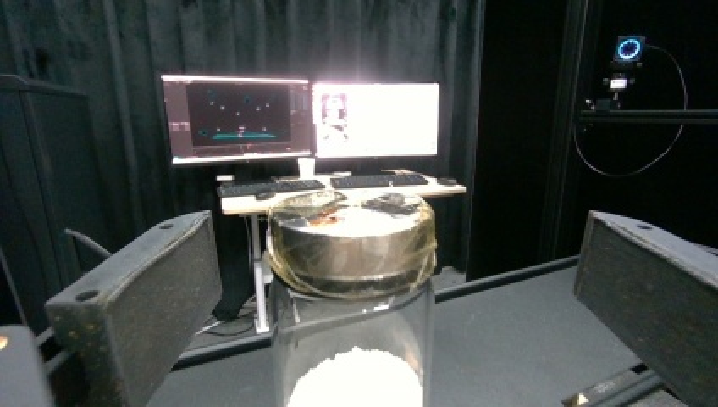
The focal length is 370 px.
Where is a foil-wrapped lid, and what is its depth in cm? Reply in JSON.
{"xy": [353, 241], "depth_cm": 9.7}
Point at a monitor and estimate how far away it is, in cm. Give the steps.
Location: (237, 117)
Endpoints: (168, 120), (310, 114)
Span in pixels = sqrt((310 - 168)^2 + (120 - 114)^2) = 142 px
Physical span ≈ 64.3 cm
Depth = focal length * physical span / span in pixels = 370 * 64.3 / 142 = 167.5 cm
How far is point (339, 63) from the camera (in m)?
1.963
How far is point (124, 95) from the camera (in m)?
1.664
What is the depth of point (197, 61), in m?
1.753
